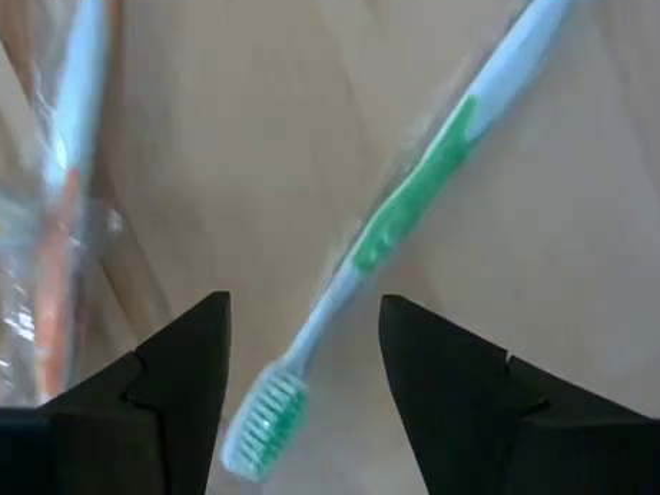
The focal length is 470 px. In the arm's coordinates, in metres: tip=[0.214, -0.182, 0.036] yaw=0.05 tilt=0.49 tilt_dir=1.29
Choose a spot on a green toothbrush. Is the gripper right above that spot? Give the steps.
Green toothbrush: at (271, 411)
Going straight down, the gripper lands at: (279, 316)
Error right in the image ≈ -0.003 m
Error up in the image ≈ -0.029 m
Image right, in the arm's axes = (cos(yaw), sin(yaw)) = (cos(0.05), sin(0.05)) = (0.999, 0.050)
Image up, in the arm's axes = (-sin(yaw), cos(yaw)) = (-0.050, 0.999)
Move = error right · image right + error up · image up = -0.003 · (0.999, 0.050) + (-0.029) · (-0.050, 0.999) = (-0.002, -0.029) m
Target = tip + move = (0.214, -0.182) + (-0.002, -0.029) = (0.212, -0.211) m
Length of the move = √((-0.002)² + (-0.029)²) = 0.029 m
Lined up (within 0.02 m)? 0.029 ≥ 0.02, so no
